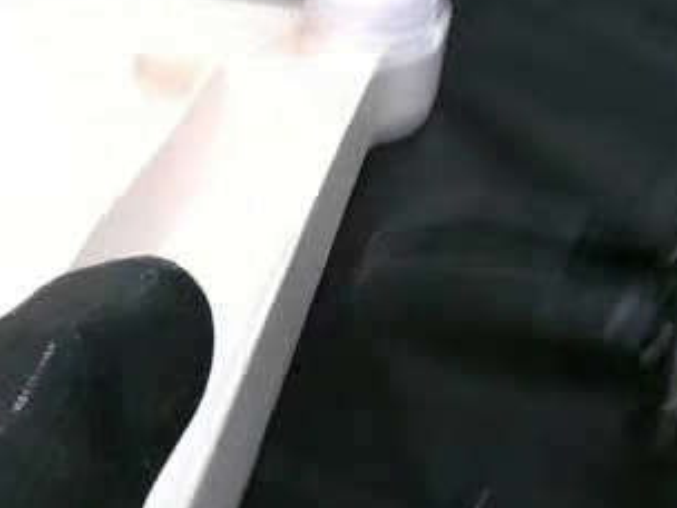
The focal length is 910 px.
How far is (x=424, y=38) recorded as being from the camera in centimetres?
32.5

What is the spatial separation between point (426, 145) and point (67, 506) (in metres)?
0.29

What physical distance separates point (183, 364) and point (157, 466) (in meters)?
0.01

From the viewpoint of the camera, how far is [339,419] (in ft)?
0.80

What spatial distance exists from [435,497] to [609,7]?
0.954 feet

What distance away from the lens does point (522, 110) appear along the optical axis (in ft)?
1.19

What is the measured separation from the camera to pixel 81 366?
73 mm

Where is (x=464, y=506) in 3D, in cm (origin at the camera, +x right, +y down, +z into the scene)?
(3.1, 6.2, 22.3)

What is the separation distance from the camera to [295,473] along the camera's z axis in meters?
0.23

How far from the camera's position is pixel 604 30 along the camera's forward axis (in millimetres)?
411

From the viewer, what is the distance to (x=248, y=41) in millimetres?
319

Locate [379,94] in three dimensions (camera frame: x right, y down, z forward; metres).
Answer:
(0.015, -0.057, 0.325)

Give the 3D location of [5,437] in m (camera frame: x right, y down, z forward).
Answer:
(-0.023, 0.013, 0.065)

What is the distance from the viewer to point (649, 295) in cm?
20.0

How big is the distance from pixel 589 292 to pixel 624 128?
16.9 cm

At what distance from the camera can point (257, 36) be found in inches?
12.62

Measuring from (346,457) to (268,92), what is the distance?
129 millimetres
